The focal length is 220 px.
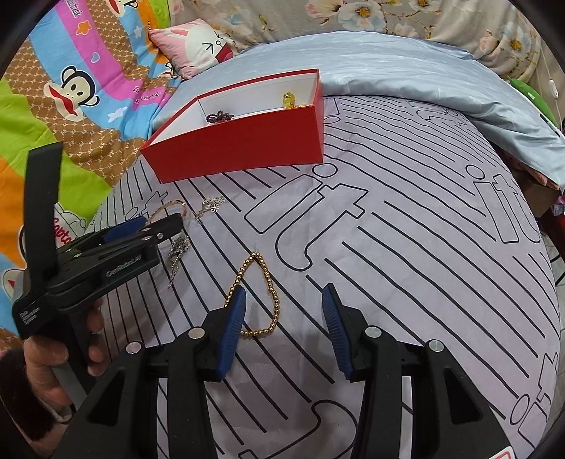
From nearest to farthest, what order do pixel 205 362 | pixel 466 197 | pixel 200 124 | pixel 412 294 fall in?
pixel 205 362
pixel 412 294
pixel 466 197
pixel 200 124

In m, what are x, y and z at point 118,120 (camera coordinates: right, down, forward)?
(-0.438, -0.311, 0.392)

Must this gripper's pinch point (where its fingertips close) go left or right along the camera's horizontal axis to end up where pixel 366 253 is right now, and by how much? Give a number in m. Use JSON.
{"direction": "right", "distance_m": 0.059}

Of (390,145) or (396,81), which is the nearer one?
(390,145)

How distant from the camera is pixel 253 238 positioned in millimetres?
183

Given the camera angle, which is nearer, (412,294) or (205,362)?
(205,362)

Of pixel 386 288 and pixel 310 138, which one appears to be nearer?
pixel 386 288

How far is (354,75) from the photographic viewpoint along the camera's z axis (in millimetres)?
292

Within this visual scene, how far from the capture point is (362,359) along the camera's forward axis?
0.07 m

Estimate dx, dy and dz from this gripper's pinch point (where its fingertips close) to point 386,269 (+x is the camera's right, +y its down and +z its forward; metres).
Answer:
(0.071, -0.014, 0.011)

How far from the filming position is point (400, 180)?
0.595 feet

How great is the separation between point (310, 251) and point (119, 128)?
0.57 meters

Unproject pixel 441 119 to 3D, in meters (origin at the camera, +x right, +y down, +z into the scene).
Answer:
(0.242, -0.182, 0.233)

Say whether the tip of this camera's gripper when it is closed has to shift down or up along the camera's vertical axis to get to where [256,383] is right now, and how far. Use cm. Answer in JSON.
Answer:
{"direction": "down", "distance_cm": 5.8}

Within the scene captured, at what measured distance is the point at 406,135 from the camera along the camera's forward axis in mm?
219

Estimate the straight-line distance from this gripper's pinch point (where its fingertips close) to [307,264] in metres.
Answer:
0.04

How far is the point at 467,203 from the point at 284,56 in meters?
0.67

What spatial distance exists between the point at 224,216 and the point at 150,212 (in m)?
0.12

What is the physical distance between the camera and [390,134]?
8.85 inches

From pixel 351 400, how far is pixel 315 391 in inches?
0.91

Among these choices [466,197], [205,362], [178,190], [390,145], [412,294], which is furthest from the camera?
[178,190]

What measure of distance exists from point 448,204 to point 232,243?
19.8 centimetres

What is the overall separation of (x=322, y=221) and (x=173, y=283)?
0.467 feet

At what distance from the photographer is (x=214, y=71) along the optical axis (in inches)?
24.15

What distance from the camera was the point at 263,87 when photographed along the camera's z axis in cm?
30.4

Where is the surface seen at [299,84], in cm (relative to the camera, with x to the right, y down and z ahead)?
(2.6, -24.9, 29.2)

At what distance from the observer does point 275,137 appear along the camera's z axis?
0.655 feet
